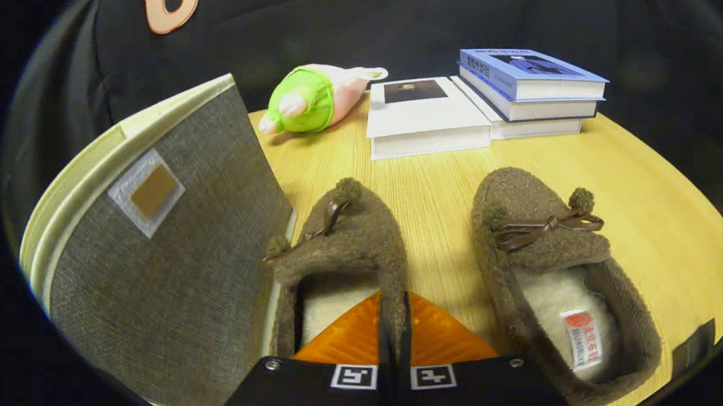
Query: distance camera the spot at pixel (535, 7)
[1] 27 cm
[2] 101 cm
[3] 42 cm
[4] 65 cm
Result: [3]
Query: what is distance between the spot at pixel (490, 321) and the spot at pixel (426, 117)
[1] 15 cm
[2] 7 cm
[3] 29 cm
Result: [3]
Query: Camera distance of the spot at pixel (420, 269)?
[1] 20 cm
[2] 31 cm
Result: [1]
